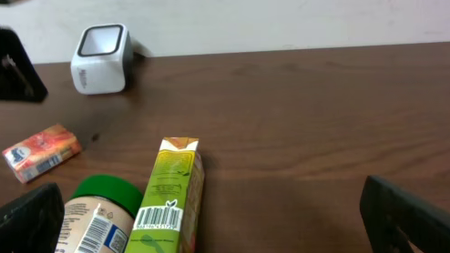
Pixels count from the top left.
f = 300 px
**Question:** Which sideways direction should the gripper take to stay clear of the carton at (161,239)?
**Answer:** right

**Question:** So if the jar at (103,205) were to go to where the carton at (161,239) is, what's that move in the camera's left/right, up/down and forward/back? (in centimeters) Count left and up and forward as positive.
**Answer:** [-4.8, -1.6, -2.1]

